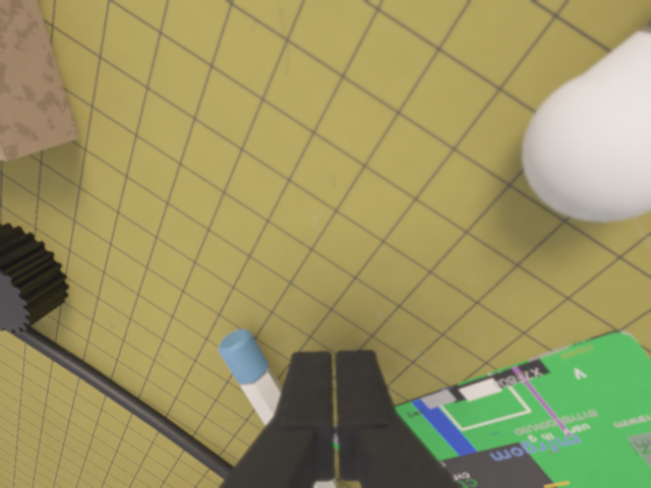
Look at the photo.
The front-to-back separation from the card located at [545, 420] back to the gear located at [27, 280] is 2.1 centimetres.
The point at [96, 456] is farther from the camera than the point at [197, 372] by 5.4 centimetres.
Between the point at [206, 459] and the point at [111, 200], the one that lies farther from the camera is the point at [206, 459].
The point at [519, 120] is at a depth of 6.9 centimetres.
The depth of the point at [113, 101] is 9.2 centimetres.
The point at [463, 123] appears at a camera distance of 7.2 centimetres.
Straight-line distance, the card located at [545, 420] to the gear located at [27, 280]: 14.2 centimetres.
